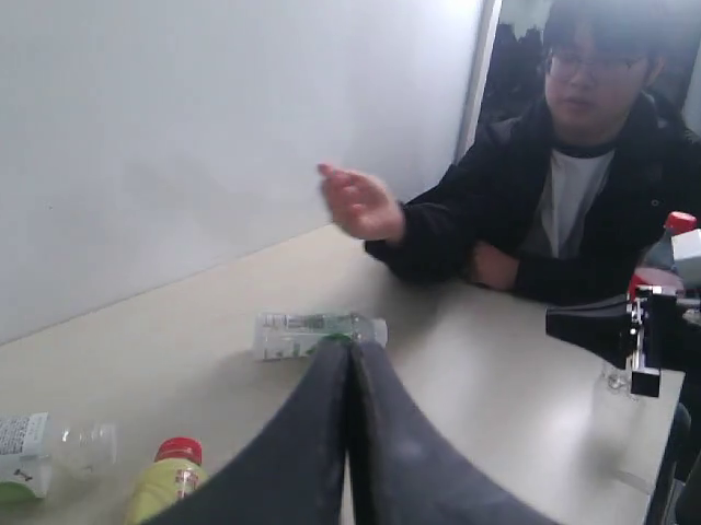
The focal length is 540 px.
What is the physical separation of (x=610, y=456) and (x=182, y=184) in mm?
675

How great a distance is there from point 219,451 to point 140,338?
0.776 ft

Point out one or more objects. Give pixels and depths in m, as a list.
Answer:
- black jacket (632, 199): 0.881 m

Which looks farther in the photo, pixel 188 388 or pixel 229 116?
pixel 229 116

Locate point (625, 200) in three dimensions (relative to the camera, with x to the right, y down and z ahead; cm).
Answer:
(45.1, -6.1, 88.5)

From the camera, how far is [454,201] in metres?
0.973

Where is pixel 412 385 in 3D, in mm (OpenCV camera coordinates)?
(81, 188, 687)

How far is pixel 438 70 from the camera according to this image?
1397mm

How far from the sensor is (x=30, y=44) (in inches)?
23.69

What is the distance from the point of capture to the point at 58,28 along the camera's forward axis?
62.1cm

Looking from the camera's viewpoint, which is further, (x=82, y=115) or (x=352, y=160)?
(x=352, y=160)

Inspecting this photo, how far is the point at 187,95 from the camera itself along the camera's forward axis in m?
0.789

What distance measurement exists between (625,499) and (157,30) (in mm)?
777

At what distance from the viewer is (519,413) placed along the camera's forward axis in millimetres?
658

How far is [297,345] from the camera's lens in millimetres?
697

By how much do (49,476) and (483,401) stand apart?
471 mm

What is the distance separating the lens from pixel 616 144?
2.852 ft

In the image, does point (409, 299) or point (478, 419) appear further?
point (409, 299)
